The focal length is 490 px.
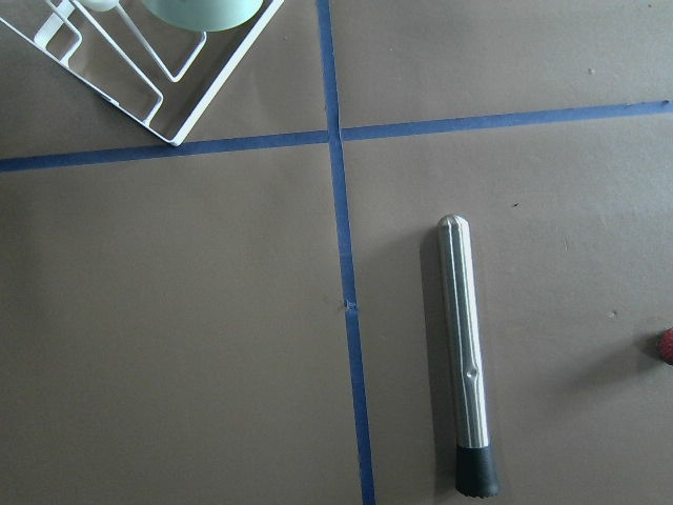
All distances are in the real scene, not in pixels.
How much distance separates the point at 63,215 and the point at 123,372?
0.130 meters

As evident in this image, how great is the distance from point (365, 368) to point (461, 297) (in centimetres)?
9.2

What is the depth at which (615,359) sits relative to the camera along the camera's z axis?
0.385 metres

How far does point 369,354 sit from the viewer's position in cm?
38.1

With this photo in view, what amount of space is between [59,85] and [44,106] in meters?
0.020

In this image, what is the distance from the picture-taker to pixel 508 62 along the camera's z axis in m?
0.384

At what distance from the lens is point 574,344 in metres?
0.384

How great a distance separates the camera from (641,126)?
386 mm

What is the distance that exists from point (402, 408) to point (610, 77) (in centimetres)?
30.8

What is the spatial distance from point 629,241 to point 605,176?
0.180ft

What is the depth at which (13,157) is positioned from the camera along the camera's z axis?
37.6cm

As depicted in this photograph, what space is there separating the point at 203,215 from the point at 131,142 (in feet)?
0.257

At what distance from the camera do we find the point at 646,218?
38.5cm

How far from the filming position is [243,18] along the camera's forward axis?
295mm

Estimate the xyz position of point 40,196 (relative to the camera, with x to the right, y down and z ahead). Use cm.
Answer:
(-22.9, -4.6, 37.6)

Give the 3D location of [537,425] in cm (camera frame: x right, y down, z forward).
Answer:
(15.7, 13.3, 38.3)

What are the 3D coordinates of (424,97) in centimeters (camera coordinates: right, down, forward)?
(6.8, -12.4, 38.3)

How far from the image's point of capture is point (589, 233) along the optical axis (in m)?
0.385
